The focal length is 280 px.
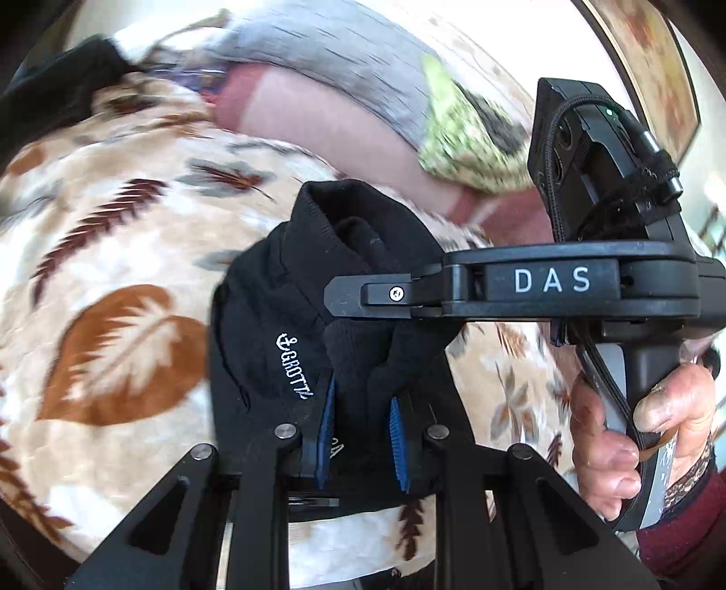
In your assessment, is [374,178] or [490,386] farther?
[374,178]

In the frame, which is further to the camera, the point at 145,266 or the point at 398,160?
the point at 398,160

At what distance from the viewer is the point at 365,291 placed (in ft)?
0.30

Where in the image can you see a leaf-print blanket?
(113, 236)

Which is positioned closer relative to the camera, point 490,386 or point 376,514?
point 376,514

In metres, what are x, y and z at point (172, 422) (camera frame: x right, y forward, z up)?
(-0.123, 0.139, -0.078)

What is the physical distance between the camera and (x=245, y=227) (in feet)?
0.99

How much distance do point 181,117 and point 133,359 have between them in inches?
20.00

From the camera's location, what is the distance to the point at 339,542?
146 mm

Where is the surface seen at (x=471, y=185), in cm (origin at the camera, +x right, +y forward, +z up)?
(30.1, 67.4, 32.4)

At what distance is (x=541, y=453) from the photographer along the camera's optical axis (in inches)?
12.64

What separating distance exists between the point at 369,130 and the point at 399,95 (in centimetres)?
12.1

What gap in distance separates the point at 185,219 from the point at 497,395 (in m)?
0.46

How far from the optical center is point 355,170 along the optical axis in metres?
0.64

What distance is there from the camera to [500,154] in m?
0.59

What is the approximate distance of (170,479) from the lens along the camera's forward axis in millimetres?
51

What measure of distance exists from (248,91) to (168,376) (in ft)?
2.05

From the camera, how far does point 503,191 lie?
72.2cm
